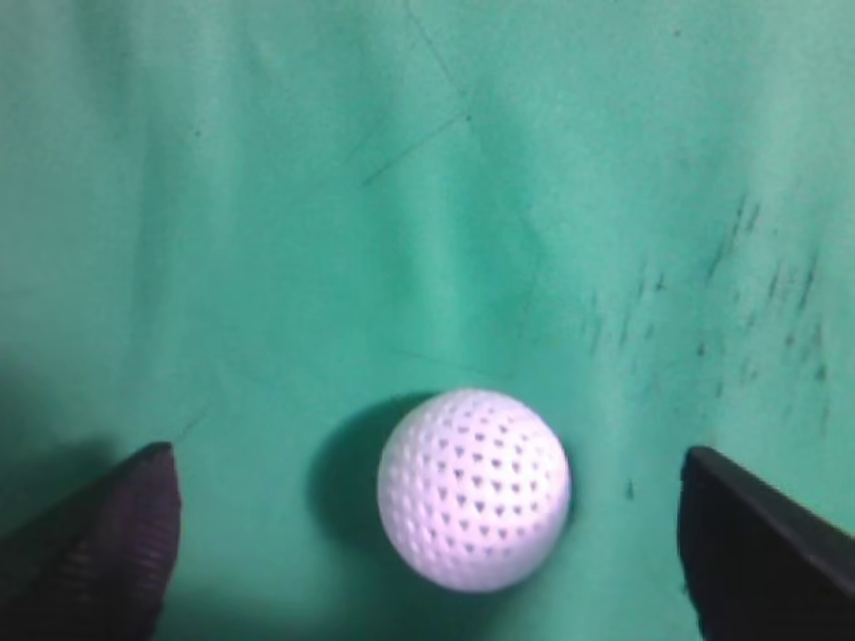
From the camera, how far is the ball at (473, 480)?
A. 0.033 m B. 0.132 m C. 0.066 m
B
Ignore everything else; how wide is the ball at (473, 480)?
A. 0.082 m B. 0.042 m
B
